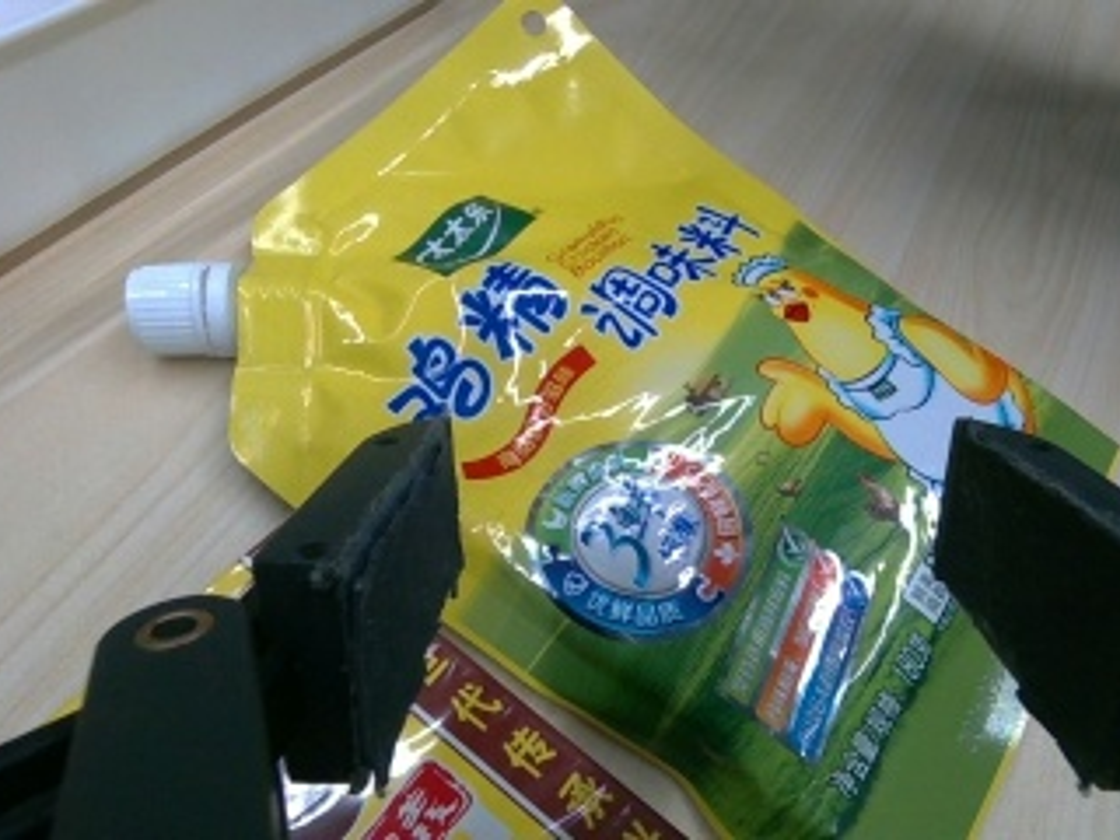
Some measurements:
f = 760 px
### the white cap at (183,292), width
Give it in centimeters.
~2.1 cm.

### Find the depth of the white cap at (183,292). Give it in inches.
~6.2 in.

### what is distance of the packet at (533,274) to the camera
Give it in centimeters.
~17.6 cm.

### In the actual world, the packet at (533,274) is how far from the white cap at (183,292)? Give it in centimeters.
~7.4 cm.

